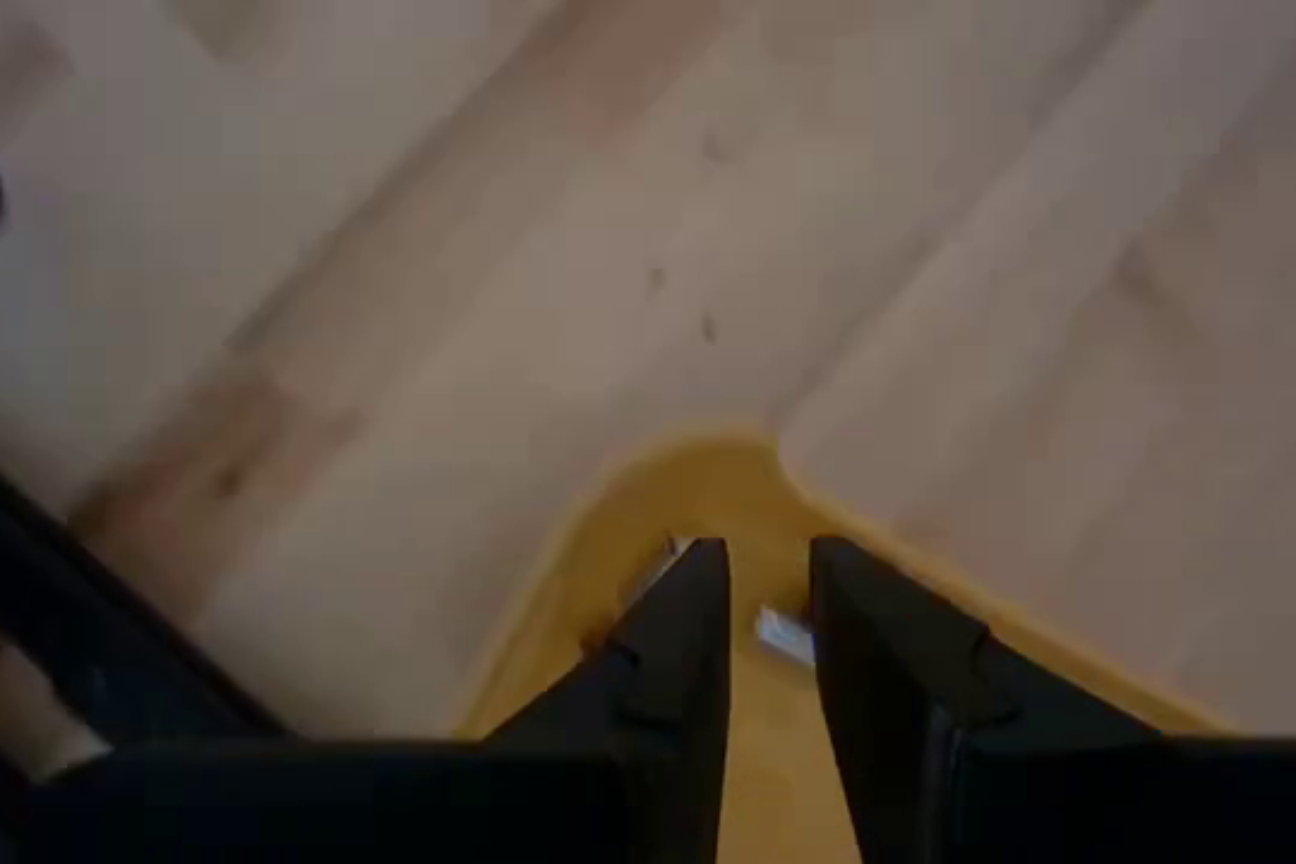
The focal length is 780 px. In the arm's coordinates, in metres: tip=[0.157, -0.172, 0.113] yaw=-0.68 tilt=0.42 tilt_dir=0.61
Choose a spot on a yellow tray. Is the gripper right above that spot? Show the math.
Yellow tray: at (699, 490)
Where the gripper would land: (671, 527)
Error right in the image ≈ 0.009 m
Error up in the image ≈ 0.011 m
Image right, in the arm's axes = (cos(yaw), sin(yaw)) = (cos(-0.68), sin(-0.68)) = (0.778, -0.629)
Image up, in the arm's axes = (-sin(yaw), cos(yaw)) = (0.629, 0.778)
Move = error right * image right + error up * image up = 0.009 * (0.778, -0.629) + 0.011 * (0.629, 0.778) = (0.014, 0.003) m
Goal = tip + move = (0.157, -0.172) + (0.014, 0.003) = (0.171, -0.169) m
Distance to move = sqrt(0.014^2 + 0.003^2) = 0.014 m
Lined up (within 0.02 m)? 0.014 < 0.02, so yes
